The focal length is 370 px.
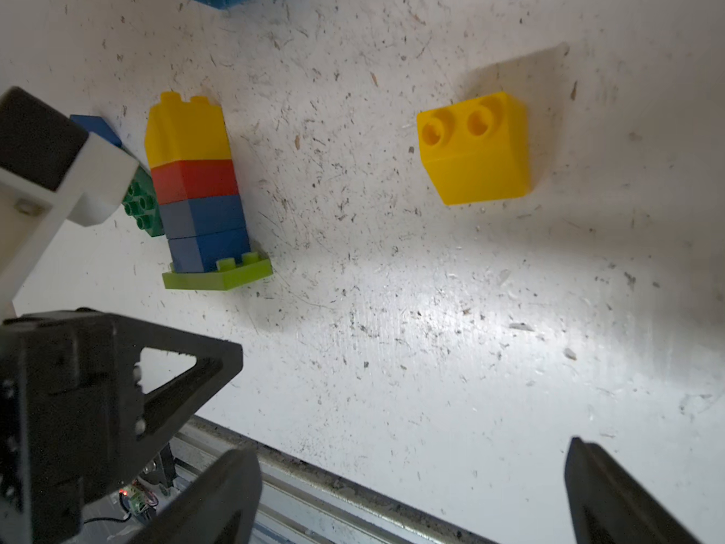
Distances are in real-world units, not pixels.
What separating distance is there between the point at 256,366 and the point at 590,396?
20.3 cm

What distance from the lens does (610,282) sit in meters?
0.126

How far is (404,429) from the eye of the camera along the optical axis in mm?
198

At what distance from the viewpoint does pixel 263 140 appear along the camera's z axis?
0.209 meters

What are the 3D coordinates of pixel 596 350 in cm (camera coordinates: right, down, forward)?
(9.2, 2.9, 13.4)

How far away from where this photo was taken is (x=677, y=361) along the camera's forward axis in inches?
4.68

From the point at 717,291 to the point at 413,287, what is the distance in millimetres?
114

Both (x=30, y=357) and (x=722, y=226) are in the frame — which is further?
(x=30, y=357)

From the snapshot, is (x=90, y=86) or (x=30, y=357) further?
(x=90, y=86)

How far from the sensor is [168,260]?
0.291m

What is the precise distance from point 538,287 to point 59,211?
0.203m

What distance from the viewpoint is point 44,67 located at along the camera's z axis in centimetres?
32.9

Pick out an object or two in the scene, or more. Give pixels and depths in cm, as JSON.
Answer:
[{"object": "Lego tower", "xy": [201, 193], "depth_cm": 21.2}]

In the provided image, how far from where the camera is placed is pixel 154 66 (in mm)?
248

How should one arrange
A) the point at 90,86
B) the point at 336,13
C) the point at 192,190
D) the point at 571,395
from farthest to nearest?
the point at 90,86 > the point at 192,190 > the point at 336,13 > the point at 571,395

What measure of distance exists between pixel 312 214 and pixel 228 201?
5.7cm

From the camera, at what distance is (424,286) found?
0.171 m

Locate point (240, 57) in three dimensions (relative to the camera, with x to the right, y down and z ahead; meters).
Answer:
(-0.064, -0.108, 0.204)
